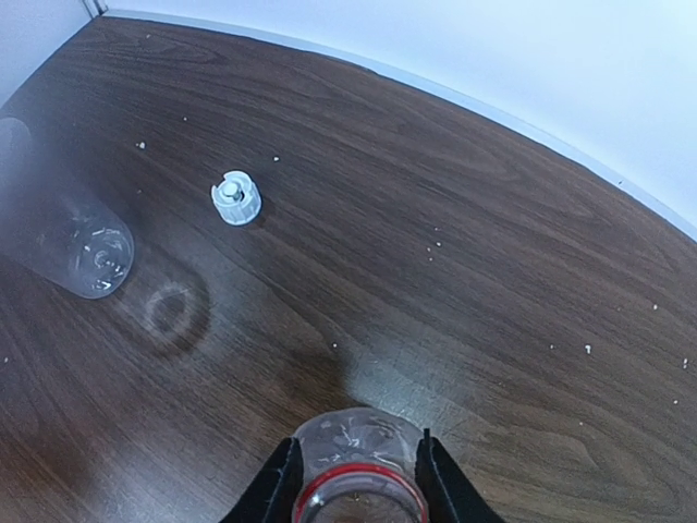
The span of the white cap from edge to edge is 3.1 centimeters.
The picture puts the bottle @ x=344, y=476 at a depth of 9.4 centimeters.
